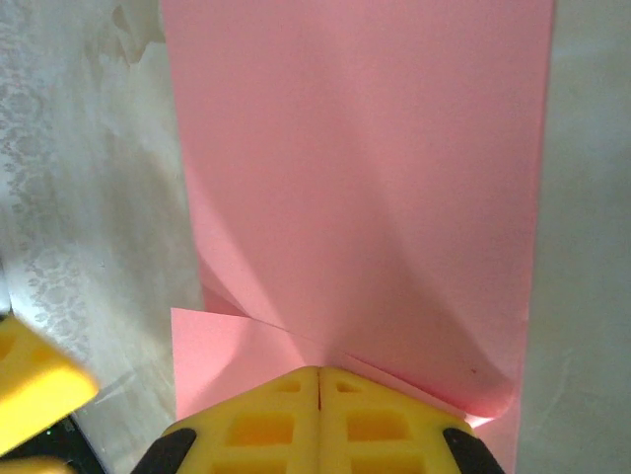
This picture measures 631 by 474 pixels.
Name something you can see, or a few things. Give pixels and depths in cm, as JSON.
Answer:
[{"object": "paper", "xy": [365, 178], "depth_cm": 7.5}]

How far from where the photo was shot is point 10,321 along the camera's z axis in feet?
0.423

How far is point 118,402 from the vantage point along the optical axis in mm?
238

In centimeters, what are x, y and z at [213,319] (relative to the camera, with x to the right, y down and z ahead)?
(-3.3, 2.5, 12.6)

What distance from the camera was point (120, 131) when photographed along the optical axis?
0.506ft

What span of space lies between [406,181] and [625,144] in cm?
3.1

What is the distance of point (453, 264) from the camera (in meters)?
0.066

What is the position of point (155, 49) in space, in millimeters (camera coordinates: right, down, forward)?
(-51, -61, 122)

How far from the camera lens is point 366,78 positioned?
7.0cm

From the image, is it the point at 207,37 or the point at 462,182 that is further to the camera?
the point at 207,37

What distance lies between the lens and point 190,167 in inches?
4.73

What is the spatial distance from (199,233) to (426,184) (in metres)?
0.081

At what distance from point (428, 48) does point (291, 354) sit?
0.250 ft

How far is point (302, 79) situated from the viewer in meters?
0.081

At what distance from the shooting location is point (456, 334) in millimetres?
68

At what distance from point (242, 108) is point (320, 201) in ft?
0.111

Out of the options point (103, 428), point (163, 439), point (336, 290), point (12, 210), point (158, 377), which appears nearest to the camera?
point (163, 439)

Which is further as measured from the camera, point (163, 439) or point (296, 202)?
point (296, 202)
